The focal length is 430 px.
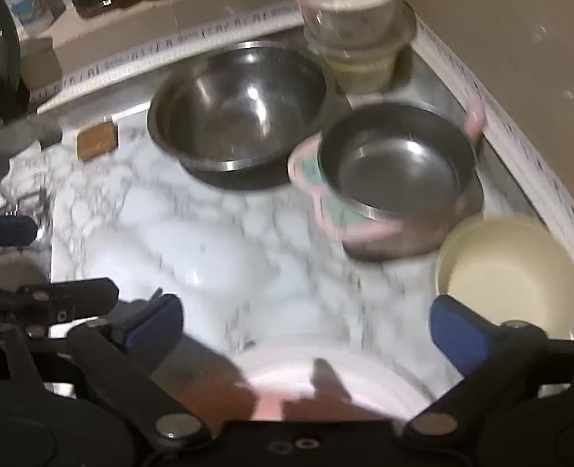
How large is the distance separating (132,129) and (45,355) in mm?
441

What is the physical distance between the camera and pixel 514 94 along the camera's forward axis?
0.298 meters

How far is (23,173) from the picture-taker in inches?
18.28

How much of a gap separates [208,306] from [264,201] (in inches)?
4.32

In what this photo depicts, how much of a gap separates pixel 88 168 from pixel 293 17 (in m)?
0.291

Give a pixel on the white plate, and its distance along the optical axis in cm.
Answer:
(376, 376), 26.8 cm

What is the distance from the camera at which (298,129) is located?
427 millimetres

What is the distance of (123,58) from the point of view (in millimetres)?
442

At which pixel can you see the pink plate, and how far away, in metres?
(271, 402), 0.282 metres

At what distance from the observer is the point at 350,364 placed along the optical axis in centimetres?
27.5

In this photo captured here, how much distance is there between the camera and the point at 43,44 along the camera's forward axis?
405 mm

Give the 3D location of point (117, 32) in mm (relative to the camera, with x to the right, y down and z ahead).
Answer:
(-191, -217, 415)

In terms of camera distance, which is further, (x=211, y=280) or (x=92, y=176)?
(x=92, y=176)

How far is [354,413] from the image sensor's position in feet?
0.883

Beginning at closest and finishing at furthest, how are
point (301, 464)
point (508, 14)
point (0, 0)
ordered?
point (301, 464), point (508, 14), point (0, 0)

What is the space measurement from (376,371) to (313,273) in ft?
0.346

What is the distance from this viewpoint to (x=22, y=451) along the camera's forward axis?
0.046 meters

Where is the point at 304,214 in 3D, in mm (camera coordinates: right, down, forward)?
(15, -16, 380)

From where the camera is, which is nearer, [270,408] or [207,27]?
[270,408]
